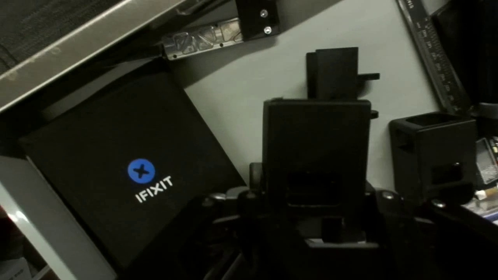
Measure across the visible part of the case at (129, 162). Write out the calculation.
Physical span ≈ 13.1 cm
Endpoints: (69, 206), (198, 113)
Span in the image = √((198 - 69)² + (206 - 113)²) = 159 px
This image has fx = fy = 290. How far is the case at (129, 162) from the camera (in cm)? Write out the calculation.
Depth = focal length × physical span / span in the image = 290 × 13.1 / 159 = 23.9 cm
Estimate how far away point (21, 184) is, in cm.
22.5
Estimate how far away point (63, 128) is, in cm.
21.7
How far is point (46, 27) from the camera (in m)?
0.985
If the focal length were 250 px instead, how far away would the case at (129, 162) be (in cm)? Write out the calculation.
Depth = focal length × physical span / span in the image = 250 × 13.1 / 159 = 20.6 cm
